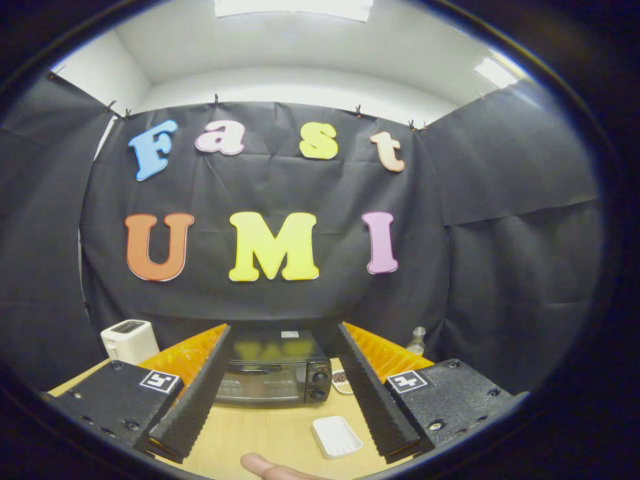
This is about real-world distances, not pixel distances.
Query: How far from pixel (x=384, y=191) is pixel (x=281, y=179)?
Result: 48.7 cm
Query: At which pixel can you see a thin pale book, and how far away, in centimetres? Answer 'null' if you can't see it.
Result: null
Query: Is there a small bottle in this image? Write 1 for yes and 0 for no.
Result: 1
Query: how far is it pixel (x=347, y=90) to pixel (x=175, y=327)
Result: 179.6 cm
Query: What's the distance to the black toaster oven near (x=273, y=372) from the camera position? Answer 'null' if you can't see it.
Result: 35.7 cm
